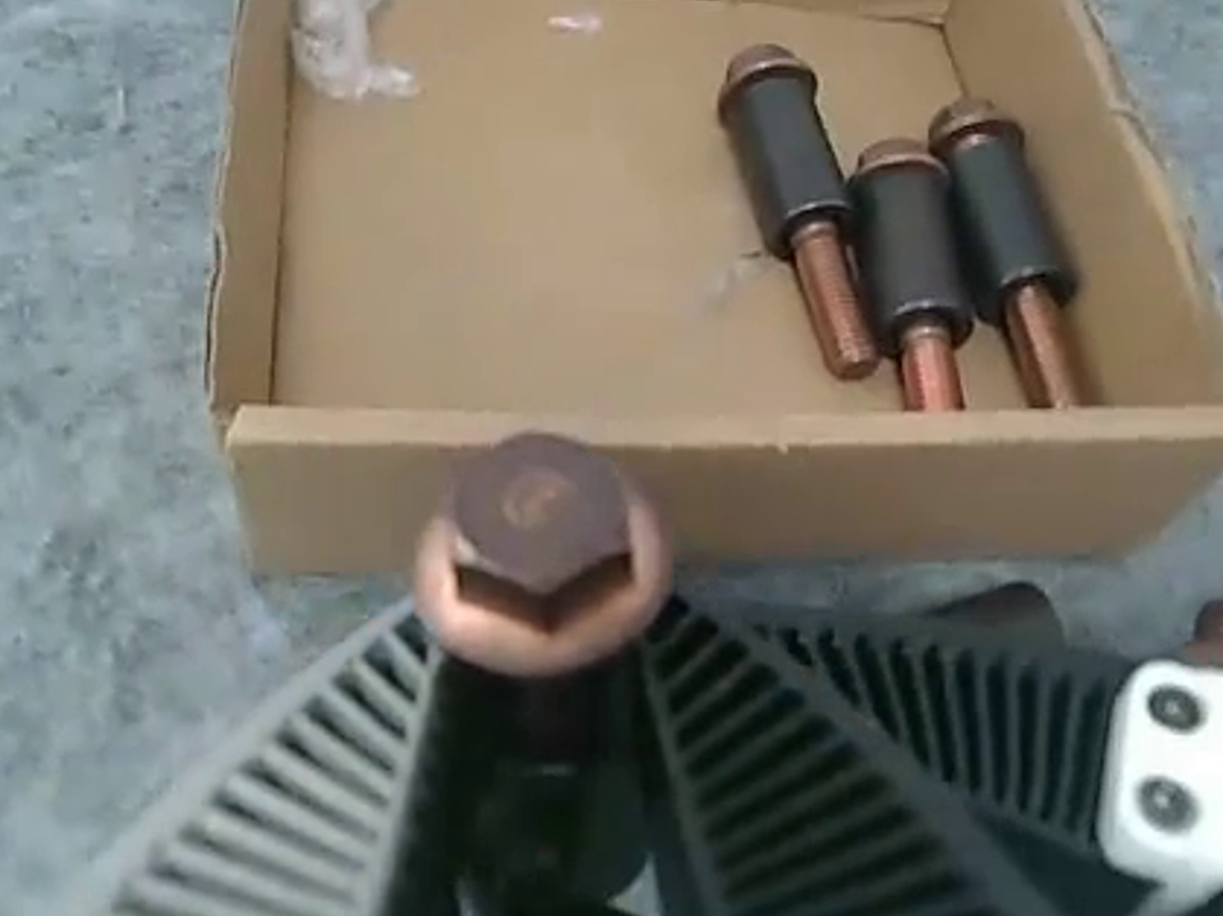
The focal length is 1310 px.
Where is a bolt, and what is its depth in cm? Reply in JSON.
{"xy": [541, 546], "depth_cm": 10.4}
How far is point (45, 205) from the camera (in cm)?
24.3
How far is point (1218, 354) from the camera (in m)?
0.212
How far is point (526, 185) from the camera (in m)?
0.260
